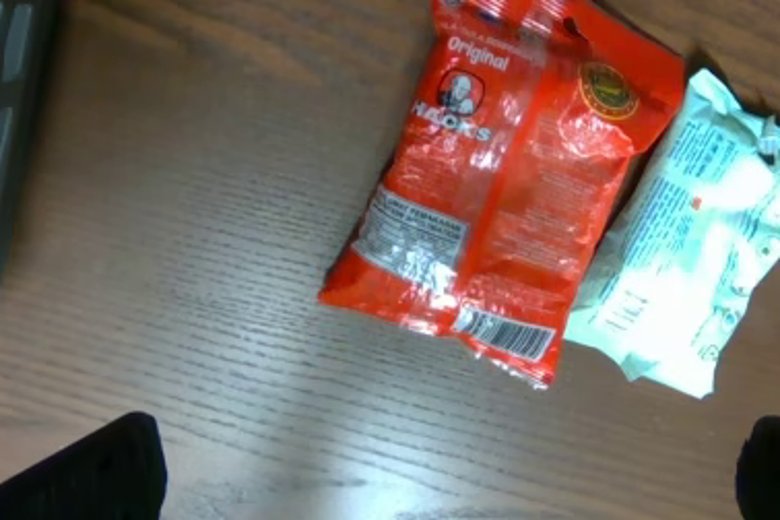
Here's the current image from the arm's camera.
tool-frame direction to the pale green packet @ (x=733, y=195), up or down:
down
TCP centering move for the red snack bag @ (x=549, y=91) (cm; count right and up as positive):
[+4.1, +0.1]
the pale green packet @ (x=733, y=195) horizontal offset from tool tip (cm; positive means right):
+12.2
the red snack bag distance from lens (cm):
26.0
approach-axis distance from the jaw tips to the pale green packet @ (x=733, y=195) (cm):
18.8
